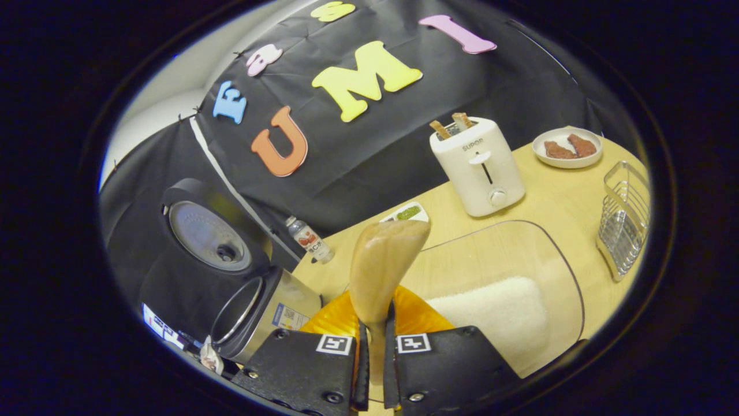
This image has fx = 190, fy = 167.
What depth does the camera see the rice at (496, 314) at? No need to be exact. 14 cm.
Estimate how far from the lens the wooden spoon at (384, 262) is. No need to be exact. 7 cm.
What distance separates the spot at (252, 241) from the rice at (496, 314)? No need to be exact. 34 cm.
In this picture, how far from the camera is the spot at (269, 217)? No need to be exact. 83 cm.
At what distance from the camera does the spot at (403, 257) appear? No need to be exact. 7 cm.
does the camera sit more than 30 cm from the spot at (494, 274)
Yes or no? No.
